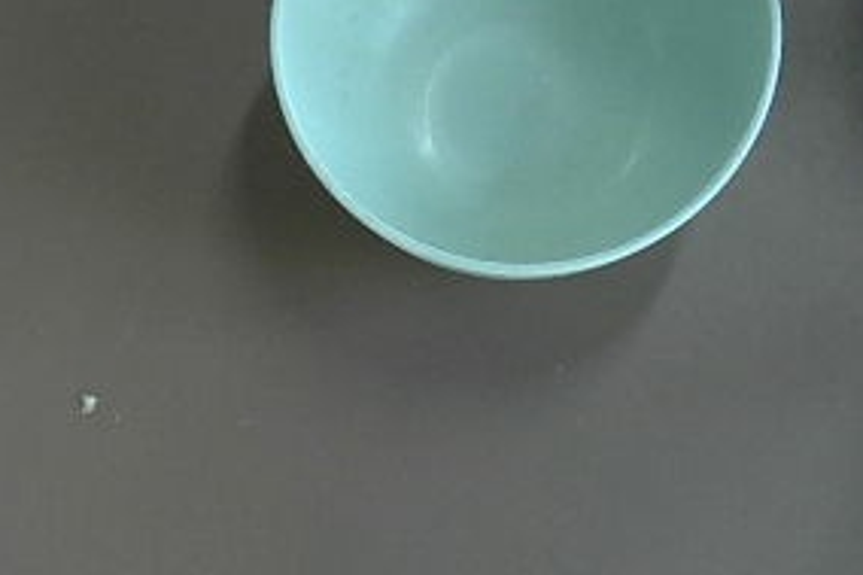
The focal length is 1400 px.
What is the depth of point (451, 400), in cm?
41.4
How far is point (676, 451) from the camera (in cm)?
40.9
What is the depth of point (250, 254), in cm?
42.3
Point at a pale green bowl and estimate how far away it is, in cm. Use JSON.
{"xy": [524, 1], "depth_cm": 41.4}
